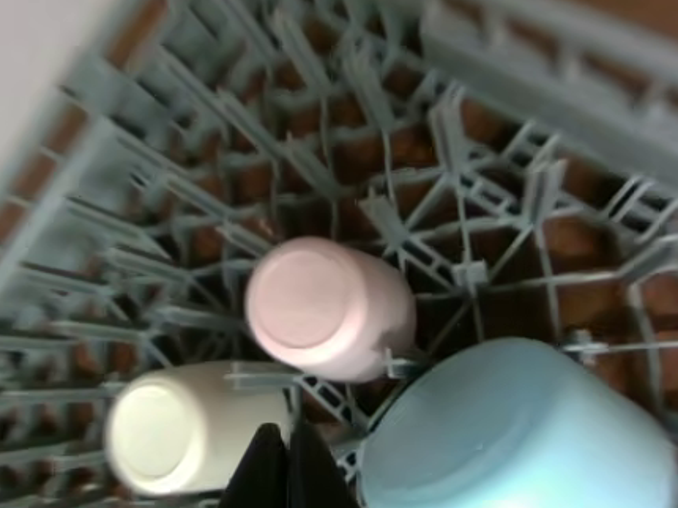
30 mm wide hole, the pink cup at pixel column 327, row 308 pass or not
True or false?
false
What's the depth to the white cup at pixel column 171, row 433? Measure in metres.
0.240 m
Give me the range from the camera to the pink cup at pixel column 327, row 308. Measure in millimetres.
222 mm
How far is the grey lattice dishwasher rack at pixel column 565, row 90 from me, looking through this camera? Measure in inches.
9.7 in
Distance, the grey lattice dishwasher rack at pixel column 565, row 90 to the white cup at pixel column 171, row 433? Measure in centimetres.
25.0 cm
